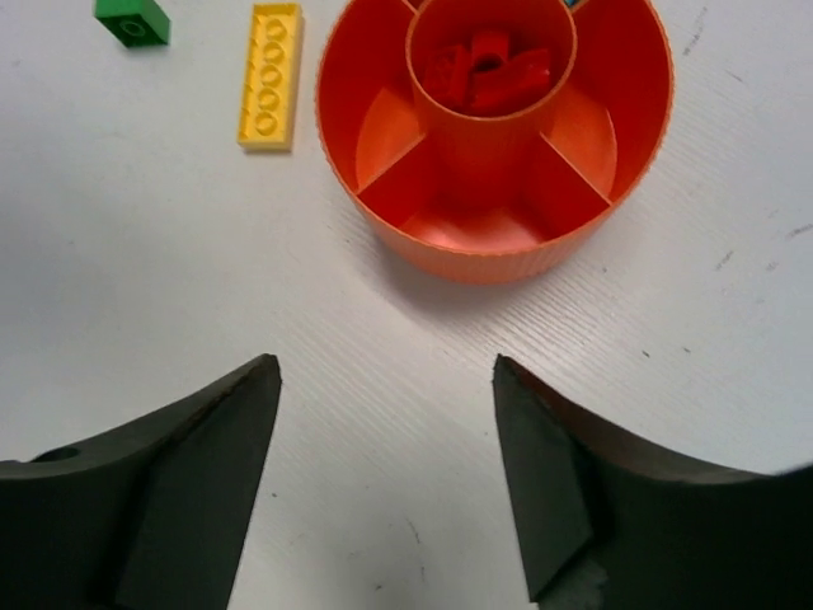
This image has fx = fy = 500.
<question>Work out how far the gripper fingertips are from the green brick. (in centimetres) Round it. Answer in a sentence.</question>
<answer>The gap is 31 centimetres.</answer>
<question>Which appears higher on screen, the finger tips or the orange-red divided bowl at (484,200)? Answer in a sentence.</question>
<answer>The orange-red divided bowl at (484,200) is higher in the shot.</answer>
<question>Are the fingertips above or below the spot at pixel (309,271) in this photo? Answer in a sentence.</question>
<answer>The fingertips appear below the spot at pixel (309,271) in the photo.</answer>
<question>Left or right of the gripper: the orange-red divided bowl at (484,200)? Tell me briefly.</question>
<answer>Right, as far as I can tell.</answer>
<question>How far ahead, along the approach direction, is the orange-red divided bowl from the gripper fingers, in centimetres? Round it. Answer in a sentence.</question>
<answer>I'd say 13 centimetres.</answer>
